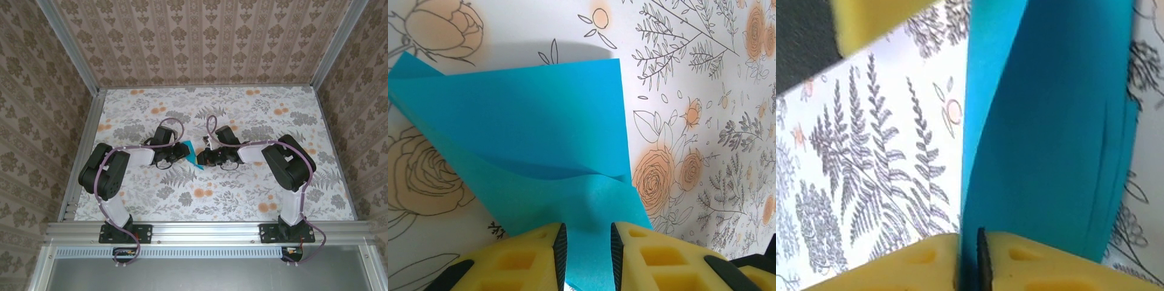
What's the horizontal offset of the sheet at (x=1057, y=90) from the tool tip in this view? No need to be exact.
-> Right 2 centimeters.
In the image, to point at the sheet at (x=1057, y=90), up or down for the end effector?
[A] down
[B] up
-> B
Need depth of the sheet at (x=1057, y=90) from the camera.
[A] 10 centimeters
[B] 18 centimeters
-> A
